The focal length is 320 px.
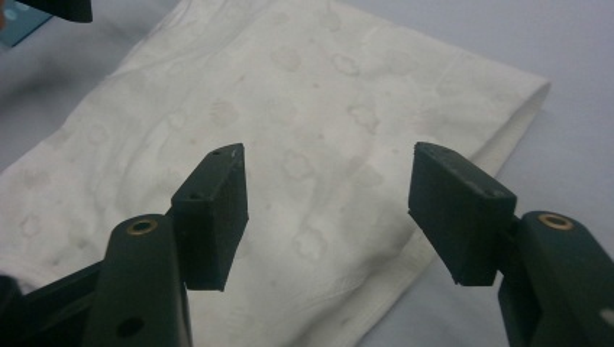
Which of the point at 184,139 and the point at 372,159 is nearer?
the point at 372,159

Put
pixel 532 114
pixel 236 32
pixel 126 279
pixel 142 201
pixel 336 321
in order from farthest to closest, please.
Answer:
pixel 236 32
pixel 142 201
pixel 532 114
pixel 336 321
pixel 126 279

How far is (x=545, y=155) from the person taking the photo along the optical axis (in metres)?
0.137

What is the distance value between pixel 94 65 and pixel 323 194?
250 mm

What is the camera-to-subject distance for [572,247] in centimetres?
6.1

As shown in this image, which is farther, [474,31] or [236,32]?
[236,32]

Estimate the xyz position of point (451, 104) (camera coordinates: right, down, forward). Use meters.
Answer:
(0.074, -0.035, 0.162)

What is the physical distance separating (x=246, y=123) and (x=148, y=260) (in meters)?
0.132

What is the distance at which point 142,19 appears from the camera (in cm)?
29.0

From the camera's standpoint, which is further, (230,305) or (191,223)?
(230,305)

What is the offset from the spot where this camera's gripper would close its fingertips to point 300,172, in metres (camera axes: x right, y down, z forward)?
(-0.012, -0.007, 0.055)

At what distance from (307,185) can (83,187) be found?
148 mm

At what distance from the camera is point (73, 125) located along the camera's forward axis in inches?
9.26

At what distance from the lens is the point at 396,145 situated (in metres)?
0.158

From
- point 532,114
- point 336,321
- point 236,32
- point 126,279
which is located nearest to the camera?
point 126,279

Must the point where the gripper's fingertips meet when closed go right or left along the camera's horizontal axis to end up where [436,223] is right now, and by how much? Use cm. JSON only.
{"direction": "right", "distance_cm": 2.8}

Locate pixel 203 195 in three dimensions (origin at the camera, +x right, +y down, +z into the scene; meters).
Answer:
(-0.024, 0.005, 0.074)

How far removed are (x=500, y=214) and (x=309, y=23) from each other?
0.561 ft

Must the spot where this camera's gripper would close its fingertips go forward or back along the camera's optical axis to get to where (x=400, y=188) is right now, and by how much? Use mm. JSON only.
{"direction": "forward", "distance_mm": 32}

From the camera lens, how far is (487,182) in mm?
76

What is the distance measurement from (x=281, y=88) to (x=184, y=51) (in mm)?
106

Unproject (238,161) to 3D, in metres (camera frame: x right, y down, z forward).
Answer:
(-0.021, -0.004, 0.096)

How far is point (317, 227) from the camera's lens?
0.493 ft

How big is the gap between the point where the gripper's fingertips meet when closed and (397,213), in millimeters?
43

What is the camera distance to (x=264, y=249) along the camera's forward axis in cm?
15.2

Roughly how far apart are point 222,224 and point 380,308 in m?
0.078

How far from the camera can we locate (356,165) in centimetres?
15.9
